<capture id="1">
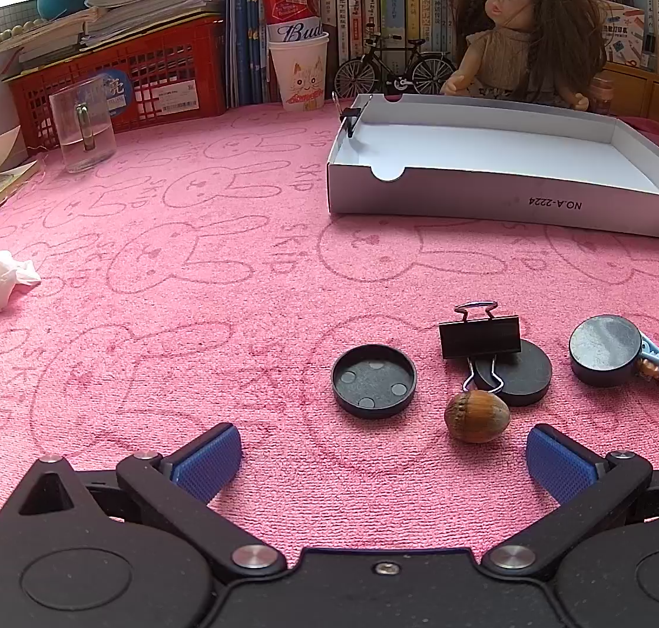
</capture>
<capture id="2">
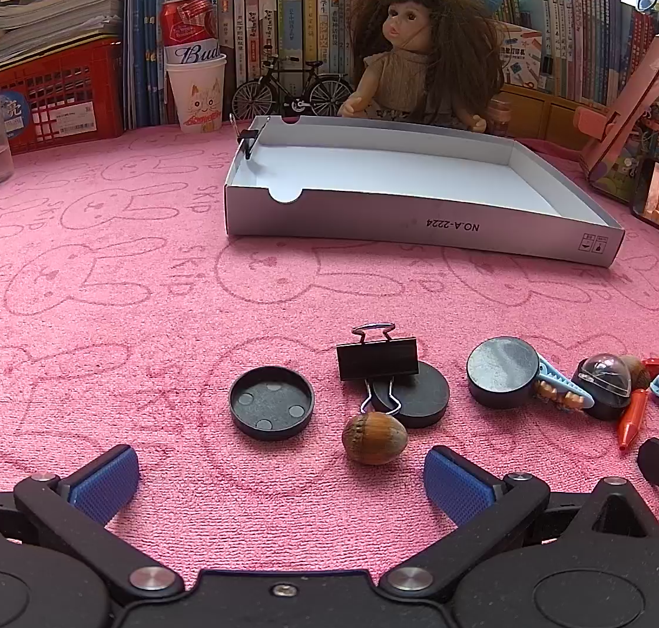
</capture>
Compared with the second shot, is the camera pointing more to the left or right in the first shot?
left
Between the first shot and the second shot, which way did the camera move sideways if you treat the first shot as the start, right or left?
right
